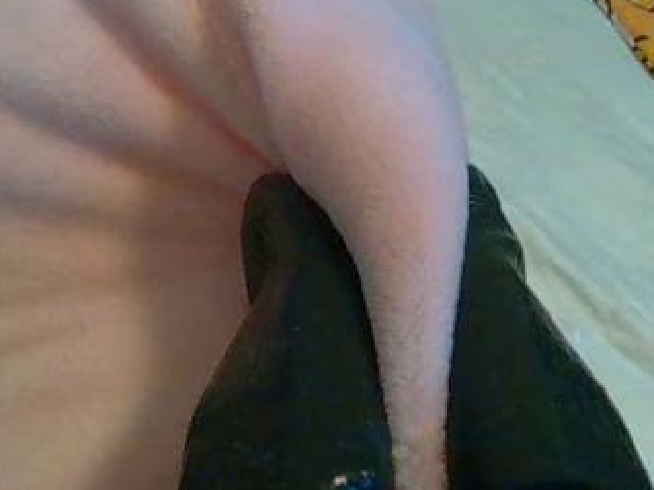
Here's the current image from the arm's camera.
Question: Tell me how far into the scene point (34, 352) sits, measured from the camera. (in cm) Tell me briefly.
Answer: The depth is 11.7 cm.

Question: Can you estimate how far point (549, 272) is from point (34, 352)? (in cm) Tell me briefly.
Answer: Approximately 43.3 cm.

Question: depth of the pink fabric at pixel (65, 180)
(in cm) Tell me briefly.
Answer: That's 11.4 cm.

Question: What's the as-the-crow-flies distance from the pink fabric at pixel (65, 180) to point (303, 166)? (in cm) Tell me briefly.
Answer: Roughly 5.2 cm.

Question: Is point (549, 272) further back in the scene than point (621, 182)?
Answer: nope

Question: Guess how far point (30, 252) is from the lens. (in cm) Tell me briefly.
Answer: The depth is 11.7 cm.

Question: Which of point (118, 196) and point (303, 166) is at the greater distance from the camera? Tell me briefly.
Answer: It would be point (118, 196).

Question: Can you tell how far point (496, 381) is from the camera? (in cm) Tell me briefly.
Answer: Around 6.3 cm.

